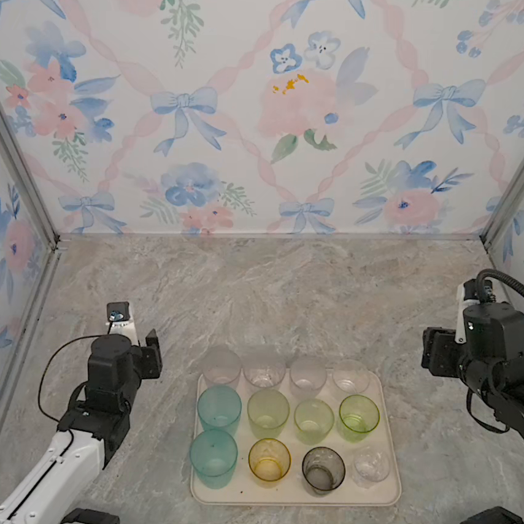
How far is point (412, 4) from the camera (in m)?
0.857
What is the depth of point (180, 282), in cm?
115.3
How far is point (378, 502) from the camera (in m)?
0.815
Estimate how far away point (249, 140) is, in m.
1.071
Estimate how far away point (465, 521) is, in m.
0.700
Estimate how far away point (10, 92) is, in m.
0.966
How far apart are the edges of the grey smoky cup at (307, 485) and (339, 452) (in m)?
0.101
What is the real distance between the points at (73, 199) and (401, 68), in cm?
84.1
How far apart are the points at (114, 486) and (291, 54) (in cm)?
90.1
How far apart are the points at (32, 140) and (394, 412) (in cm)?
99.7
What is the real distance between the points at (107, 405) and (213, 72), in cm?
69.3
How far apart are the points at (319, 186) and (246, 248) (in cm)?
24.9
